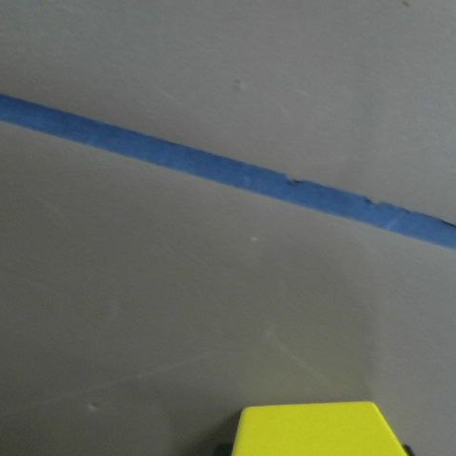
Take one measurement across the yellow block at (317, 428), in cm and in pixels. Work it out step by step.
Actual size: about 4.8 cm
Edge pixels: (238, 428), (389, 428)
Size in pixels = 389 - 238 = 151 px
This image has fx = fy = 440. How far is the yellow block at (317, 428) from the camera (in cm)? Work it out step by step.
Distance from the camera = focal length * actual size / size in pixels = 440 * 4.8 / 151 = 14.0 cm
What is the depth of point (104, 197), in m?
0.163
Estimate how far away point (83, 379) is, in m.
0.161
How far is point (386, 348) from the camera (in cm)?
16.3
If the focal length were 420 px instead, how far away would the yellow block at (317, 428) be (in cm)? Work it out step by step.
Distance from the camera = focal length * actual size / size in pixels = 420 * 4.8 / 151 = 13.4 cm
